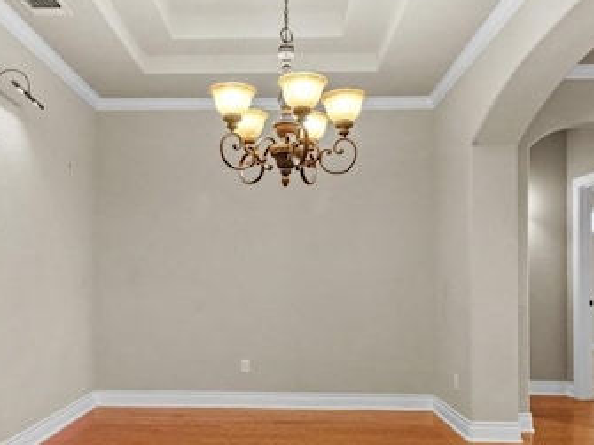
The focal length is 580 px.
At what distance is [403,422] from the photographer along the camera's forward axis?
4.77 metres

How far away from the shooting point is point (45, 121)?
4.24m

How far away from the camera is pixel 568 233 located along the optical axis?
6.32 meters

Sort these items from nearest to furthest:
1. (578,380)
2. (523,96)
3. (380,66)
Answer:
1. (523,96)
2. (380,66)
3. (578,380)

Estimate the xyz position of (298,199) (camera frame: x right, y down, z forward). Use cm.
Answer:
(1, -20, 540)

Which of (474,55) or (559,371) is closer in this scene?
(474,55)

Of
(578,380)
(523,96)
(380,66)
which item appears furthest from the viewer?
(578,380)

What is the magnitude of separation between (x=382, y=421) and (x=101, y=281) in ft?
9.29

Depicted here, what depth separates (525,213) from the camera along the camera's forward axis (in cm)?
487

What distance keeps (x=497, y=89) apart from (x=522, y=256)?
1.59 m

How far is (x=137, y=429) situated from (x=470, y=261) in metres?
2.89

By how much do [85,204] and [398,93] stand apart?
2.93 metres

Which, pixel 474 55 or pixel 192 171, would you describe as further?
pixel 192 171

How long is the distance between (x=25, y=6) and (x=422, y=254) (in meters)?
3.68

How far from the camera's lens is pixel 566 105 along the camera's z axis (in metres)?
4.78

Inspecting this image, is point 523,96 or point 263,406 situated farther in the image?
point 263,406

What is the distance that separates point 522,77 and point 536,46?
1.09 feet

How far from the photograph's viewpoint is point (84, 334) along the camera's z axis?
4.93 meters

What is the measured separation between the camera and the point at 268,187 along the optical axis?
213 inches

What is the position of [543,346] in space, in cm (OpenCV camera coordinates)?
(261, 134, 624)

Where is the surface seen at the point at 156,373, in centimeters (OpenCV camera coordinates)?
(-131, 141, 524)

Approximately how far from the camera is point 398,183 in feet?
17.8

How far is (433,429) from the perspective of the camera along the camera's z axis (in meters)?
4.56
